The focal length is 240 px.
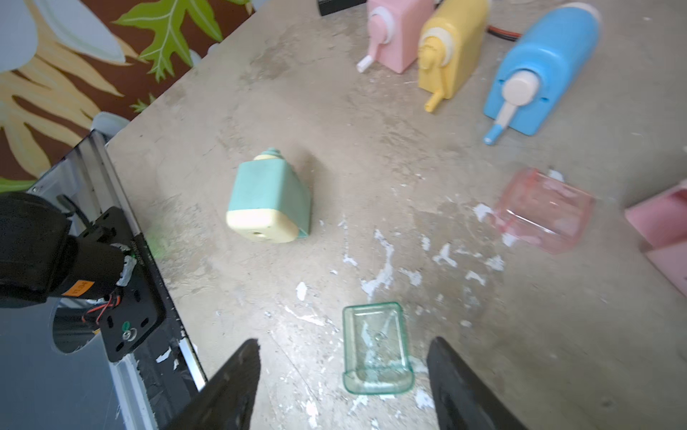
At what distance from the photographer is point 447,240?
24.1 centimetres

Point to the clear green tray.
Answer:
[375,350]

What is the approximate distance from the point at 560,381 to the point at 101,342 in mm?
467

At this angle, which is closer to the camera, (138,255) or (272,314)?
(272,314)

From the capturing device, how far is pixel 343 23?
0.40m

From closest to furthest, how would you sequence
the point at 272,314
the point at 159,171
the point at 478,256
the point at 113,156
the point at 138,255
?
the point at 478,256 < the point at 272,314 < the point at 138,255 < the point at 159,171 < the point at 113,156

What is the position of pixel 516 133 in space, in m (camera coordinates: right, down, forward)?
(0.191, -0.082, 0.263)

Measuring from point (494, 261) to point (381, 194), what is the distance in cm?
12.6

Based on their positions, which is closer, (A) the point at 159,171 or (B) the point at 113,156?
(A) the point at 159,171

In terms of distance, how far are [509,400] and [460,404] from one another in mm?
174

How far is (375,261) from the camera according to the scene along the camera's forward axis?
0.25 meters

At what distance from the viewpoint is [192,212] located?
0.33 m

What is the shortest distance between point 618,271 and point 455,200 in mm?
136

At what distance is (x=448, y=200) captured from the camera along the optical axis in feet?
0.84

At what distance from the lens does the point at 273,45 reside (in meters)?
0.42

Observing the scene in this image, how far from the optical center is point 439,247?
0.24m

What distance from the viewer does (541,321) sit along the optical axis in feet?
0.66

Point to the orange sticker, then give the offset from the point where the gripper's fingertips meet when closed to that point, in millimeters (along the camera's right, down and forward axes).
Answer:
[79,288], offset (-284, 25, 165)

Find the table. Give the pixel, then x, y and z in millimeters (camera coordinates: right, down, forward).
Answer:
[334, 131], at (-10, -103, 323)

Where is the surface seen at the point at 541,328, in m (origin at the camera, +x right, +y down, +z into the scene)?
(0.166, 0.088, 0.200)
